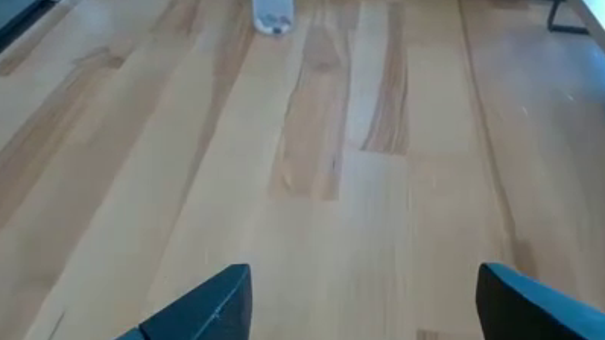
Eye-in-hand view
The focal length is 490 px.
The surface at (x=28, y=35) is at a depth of 0.428 meters.
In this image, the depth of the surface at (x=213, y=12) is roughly 0.469 meters.
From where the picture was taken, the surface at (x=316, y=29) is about 0.452 meters away.
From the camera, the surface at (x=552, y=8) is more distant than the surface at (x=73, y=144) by 0.142 meters.
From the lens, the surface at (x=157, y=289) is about 0.243 meters away.
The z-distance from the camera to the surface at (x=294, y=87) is 0.381 meters.
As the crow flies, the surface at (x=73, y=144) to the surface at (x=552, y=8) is 0.429 meters.
